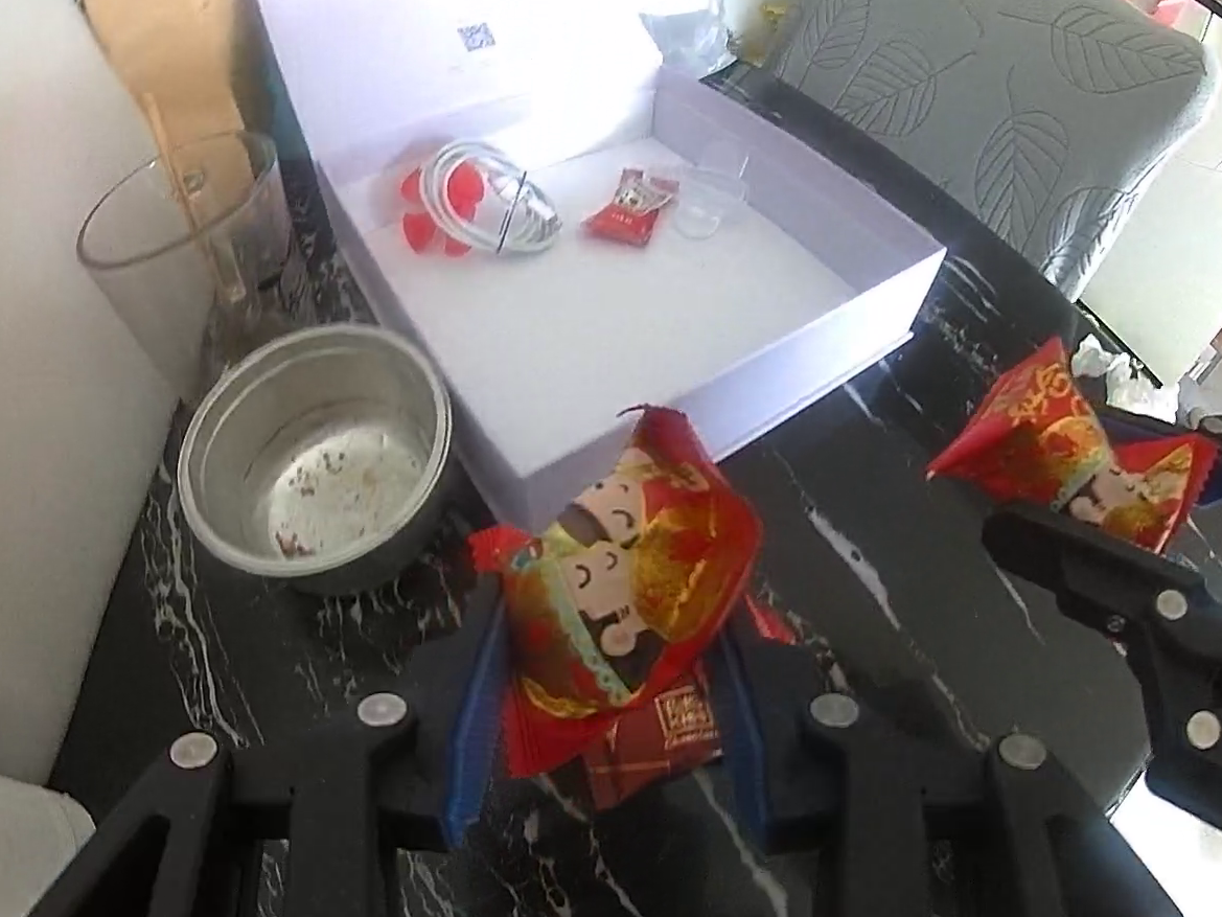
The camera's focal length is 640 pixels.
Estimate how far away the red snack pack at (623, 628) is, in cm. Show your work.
Actual size ≈ 3.2 cm
Edges: (549, 527), (667, 688)
Size in the image = √((667 - 549)² + (688 - 527)²) = 200 px
Distance from the camera = focal length × actual size / size in the image = 640 × 3.2 / 200 = 10.2 cm
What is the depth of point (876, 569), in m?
0.229
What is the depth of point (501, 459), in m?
0.188
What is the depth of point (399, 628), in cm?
20.8
